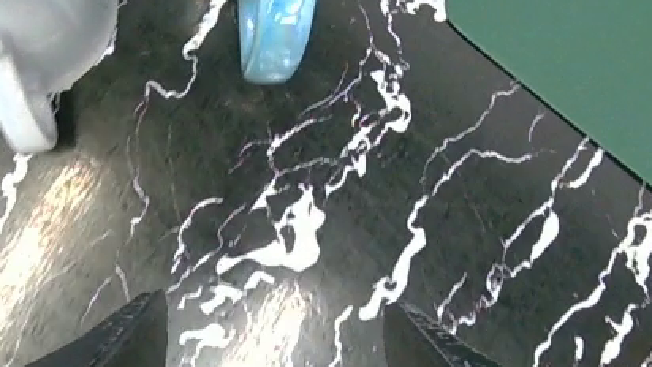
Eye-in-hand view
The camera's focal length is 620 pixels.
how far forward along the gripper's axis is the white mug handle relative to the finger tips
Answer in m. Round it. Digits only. 0.09
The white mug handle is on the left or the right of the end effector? left
